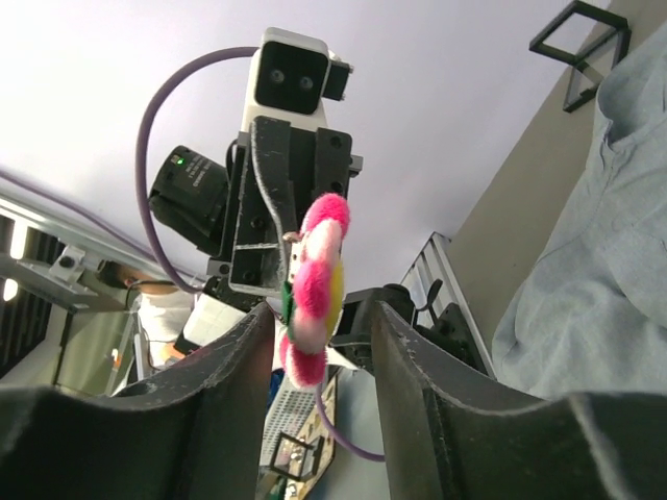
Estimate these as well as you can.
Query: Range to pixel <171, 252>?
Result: 77.5 cm
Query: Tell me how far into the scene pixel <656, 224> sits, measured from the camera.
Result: 27.8 cm
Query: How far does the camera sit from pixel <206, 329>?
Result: 49.6 cm
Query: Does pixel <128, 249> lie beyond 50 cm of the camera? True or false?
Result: true
